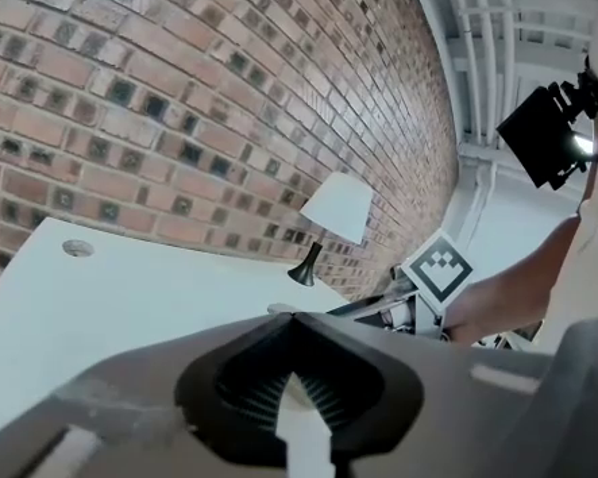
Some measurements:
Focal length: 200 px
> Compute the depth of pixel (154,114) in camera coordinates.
300 mm
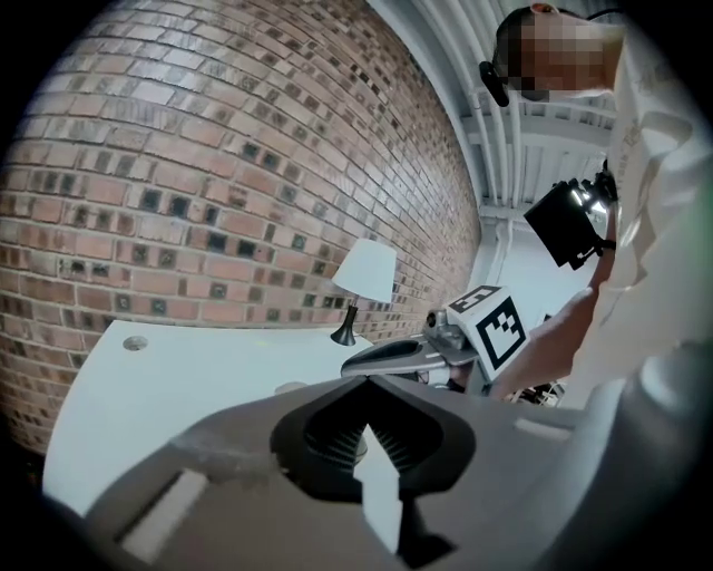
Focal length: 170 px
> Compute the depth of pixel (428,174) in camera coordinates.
856 mm
